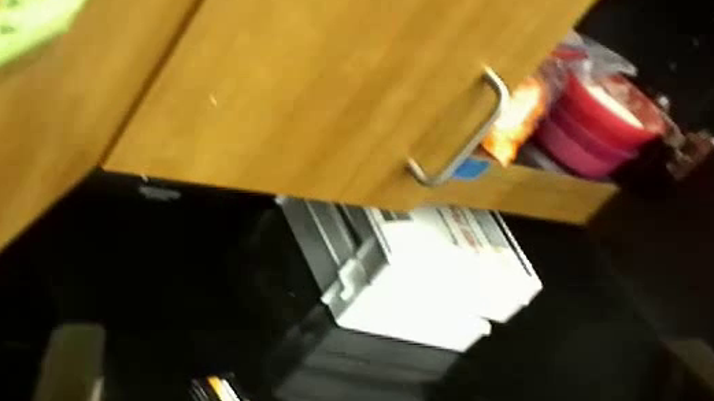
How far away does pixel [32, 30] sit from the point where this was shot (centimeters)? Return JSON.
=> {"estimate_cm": 35.8}
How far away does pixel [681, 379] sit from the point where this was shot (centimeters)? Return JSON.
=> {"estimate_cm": 15.7}
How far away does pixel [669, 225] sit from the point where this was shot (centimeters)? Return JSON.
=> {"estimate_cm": 113.0}
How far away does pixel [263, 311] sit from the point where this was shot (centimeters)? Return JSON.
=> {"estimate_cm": 107.3}
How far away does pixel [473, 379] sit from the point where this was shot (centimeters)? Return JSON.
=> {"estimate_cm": 124.7}
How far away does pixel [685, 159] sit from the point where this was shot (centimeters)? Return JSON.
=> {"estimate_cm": 110.3}
